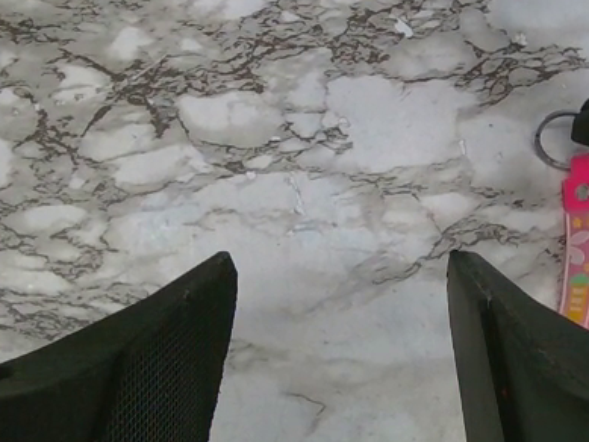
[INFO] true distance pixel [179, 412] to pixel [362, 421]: 141 millimetres
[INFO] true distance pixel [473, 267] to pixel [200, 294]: 58 millimetres
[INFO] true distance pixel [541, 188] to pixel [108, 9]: 193 millimetres
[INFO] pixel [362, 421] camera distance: 233 millimetres
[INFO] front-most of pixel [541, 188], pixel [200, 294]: pixel [200, 294]
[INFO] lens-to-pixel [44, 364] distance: 85 millimetres
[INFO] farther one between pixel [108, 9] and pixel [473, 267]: pixel [108, 9]
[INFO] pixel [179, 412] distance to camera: 107 millimetres
